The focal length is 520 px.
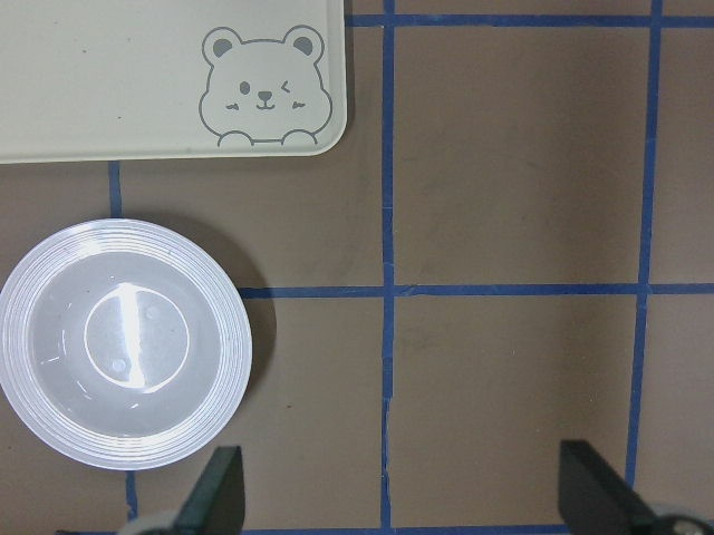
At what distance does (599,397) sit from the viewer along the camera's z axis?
0.496 meters

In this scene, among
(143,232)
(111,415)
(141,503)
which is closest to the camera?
(143,232)

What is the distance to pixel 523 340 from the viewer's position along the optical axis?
1.596ft

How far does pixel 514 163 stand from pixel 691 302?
0.214 metres

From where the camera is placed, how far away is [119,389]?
0.476m

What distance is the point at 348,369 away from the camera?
0.487 m

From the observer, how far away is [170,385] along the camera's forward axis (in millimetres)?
478

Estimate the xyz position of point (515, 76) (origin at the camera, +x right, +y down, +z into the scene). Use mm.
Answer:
(137, -168, 455)

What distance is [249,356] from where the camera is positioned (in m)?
0.453

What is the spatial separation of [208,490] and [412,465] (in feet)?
1.358

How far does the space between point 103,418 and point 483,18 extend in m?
0.489

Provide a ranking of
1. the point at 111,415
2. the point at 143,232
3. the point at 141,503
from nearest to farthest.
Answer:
1. the point at 143,232
2. the point at 111,415
3. the point at 141,503

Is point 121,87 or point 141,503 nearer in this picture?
point 121,87

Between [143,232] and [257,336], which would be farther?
[257,336]

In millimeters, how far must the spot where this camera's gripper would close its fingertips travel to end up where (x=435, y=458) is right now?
368

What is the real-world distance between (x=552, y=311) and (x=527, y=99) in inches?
7.62

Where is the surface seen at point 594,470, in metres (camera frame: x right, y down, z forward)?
(0.058, 0.050, 0.127)

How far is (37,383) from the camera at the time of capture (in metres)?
0.456

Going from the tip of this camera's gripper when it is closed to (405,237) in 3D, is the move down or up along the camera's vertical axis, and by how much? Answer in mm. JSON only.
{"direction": "up", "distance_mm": 85}

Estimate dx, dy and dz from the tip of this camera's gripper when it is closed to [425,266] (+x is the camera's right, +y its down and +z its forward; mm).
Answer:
(49, -58, 316)

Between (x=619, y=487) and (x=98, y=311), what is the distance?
456 millimetres

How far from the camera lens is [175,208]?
1.524ft

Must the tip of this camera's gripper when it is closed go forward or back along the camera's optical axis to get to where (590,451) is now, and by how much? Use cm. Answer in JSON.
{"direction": "back", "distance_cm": 2.3}

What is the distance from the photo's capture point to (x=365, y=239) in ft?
1.546

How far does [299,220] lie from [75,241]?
0.619 ft

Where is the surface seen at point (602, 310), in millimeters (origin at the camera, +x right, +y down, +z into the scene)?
(227, 40, 484)

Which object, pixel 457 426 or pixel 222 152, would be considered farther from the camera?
pixel 457 426
